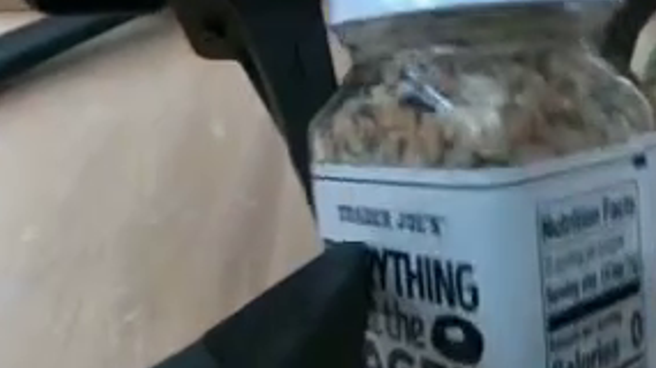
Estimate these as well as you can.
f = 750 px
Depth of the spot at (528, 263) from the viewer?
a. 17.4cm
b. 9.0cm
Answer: b
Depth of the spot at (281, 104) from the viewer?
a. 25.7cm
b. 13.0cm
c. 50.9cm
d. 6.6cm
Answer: b
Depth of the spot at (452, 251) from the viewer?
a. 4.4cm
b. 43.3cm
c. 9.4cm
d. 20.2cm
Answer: c
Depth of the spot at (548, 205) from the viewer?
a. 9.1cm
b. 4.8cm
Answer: a
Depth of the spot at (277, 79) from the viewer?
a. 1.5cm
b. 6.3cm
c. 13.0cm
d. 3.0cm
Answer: c
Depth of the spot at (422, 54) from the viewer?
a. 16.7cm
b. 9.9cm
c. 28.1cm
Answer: b
